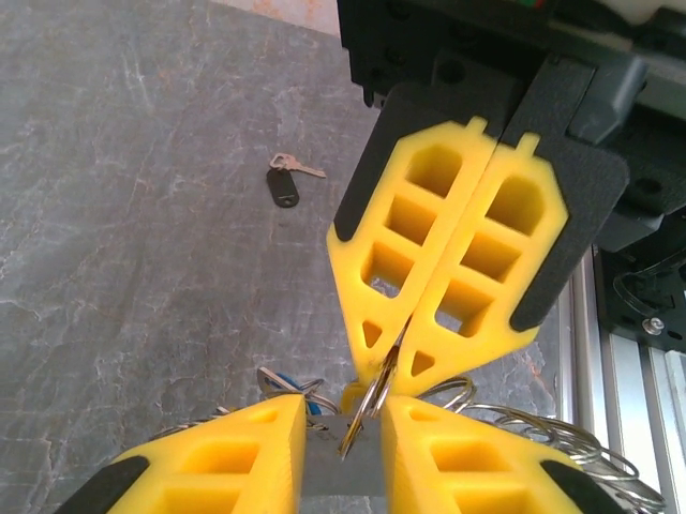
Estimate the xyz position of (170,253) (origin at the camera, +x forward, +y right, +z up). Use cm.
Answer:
(31.8, -12.6, 0.4)

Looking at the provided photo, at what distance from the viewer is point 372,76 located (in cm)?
12.6

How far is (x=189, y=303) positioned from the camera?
294mm

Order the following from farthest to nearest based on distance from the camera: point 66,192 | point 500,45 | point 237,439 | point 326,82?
point 326,82, point 66,192, point 500,45, point 237,439

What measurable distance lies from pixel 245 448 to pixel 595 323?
33.8 cm

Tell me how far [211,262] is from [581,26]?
276 mm

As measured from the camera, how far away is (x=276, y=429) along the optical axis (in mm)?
74

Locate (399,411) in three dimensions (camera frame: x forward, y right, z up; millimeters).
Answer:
(81, 12, -30)

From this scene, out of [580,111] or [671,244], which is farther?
[671,244]

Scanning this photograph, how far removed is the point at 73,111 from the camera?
406 millimetres

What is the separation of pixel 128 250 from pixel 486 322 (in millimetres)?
294

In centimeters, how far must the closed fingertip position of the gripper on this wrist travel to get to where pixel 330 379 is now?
18.4

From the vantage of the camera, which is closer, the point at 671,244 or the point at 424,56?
the point at 424,56

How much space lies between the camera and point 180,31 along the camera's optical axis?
0.533 metres

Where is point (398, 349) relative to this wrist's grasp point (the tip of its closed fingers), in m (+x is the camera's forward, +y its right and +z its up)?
(0.003, 0.013, 0.014)

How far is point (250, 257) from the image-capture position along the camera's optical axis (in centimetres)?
32.5

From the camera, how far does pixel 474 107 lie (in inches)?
3.51

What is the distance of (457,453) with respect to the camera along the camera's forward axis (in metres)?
0.072

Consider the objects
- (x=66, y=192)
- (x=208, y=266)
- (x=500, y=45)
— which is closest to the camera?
(x=500, y=45)

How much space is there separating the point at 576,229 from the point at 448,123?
0.034 meters

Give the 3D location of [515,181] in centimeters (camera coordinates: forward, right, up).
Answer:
(8.9, 3.7, 1.6)

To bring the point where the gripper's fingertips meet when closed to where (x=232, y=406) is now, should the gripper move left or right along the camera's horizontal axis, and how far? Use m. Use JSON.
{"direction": "left", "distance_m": 0.065}

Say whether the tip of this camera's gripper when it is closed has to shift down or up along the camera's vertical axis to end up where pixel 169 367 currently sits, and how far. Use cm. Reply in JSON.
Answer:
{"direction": "down", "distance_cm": 3.4}

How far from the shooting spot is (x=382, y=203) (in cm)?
9.4

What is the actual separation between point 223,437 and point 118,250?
0.284 metres

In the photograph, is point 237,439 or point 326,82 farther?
point 326,82

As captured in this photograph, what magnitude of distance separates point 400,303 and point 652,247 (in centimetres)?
34.5
